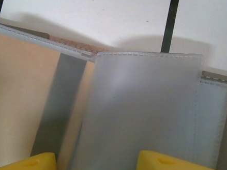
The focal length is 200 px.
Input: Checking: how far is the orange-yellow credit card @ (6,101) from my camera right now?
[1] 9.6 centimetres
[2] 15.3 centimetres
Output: 1
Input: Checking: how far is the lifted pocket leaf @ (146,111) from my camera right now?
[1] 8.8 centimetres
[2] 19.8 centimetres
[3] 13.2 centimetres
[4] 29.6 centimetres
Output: 1
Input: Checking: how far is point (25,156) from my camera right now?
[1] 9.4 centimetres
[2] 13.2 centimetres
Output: 1
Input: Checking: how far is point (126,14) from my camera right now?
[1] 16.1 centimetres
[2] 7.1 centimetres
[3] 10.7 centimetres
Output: 3
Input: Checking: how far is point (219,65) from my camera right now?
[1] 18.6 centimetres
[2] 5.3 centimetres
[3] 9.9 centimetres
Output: 3
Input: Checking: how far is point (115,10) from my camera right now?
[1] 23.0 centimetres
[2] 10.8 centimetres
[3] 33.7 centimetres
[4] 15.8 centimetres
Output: 2
